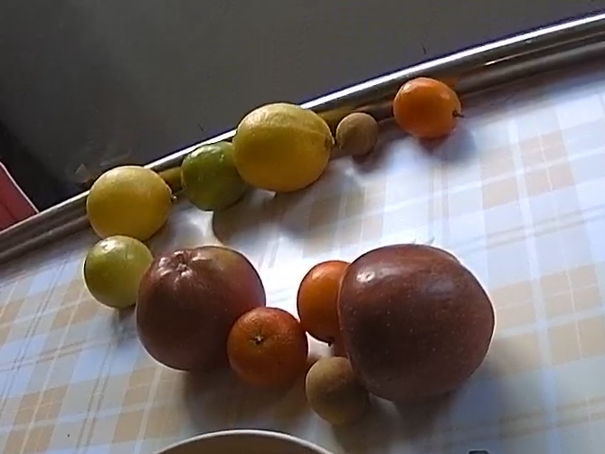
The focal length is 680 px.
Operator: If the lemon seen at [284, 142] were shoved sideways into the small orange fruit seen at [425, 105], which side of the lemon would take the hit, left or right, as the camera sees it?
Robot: right
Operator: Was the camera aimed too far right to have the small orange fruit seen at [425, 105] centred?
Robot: no
